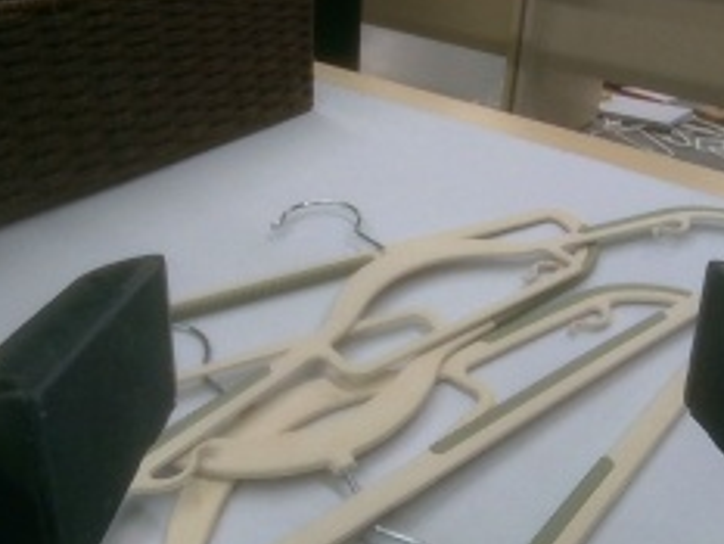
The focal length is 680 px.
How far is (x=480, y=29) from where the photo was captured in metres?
1.87

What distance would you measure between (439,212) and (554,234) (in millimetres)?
70

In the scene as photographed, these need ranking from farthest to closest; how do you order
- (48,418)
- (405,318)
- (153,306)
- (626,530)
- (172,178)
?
(172,178) > (405,318) > (626,530) > (153,306) > (48,418)

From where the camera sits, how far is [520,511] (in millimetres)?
238

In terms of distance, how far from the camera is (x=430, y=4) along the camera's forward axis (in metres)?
1.95

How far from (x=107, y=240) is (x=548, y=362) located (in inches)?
9.87

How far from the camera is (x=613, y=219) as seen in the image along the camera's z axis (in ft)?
1.35

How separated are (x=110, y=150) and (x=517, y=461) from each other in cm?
31.8

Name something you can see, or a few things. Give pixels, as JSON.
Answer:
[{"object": "hangers", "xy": [396, 340]}]

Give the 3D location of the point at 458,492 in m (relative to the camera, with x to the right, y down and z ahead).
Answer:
(0.035, 0.079, 0.245)

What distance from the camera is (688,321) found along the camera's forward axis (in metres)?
0.33

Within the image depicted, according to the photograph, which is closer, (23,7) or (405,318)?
(405,318)

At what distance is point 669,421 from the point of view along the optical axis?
27.2cm

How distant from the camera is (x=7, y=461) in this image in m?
0.07

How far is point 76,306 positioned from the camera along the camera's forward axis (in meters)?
0.08

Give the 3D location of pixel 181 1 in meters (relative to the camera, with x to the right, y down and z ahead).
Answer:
(-0.117, -0.177, 0.434)

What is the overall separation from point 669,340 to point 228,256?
0.753ft

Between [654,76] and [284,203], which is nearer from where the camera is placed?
[284,203]
